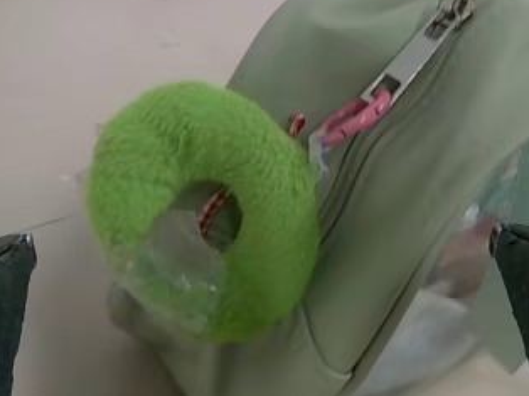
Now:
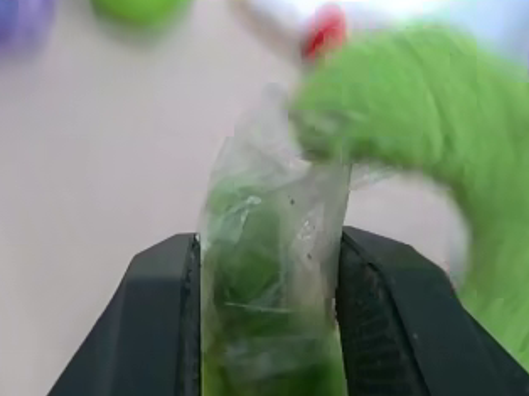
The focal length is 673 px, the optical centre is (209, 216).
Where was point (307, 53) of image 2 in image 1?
out of view
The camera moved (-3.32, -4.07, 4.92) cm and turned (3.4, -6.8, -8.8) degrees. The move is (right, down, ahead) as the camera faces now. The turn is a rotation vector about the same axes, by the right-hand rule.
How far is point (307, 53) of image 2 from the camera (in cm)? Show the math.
In image 1: out of view, so can't triangulate
Depth ≈ 58.2 cm
